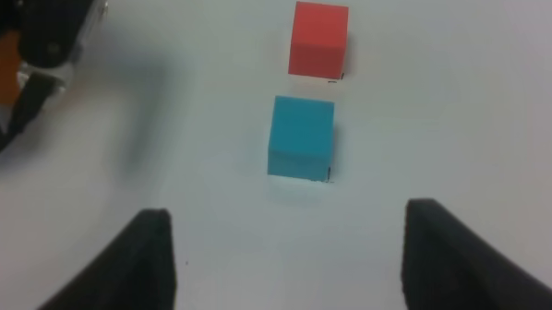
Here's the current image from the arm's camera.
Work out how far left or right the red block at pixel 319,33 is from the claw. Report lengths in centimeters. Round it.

right 5

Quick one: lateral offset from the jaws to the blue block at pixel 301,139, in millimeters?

right 28

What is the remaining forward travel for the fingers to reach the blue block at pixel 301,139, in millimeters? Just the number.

226

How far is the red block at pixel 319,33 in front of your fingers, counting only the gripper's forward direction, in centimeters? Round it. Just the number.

30

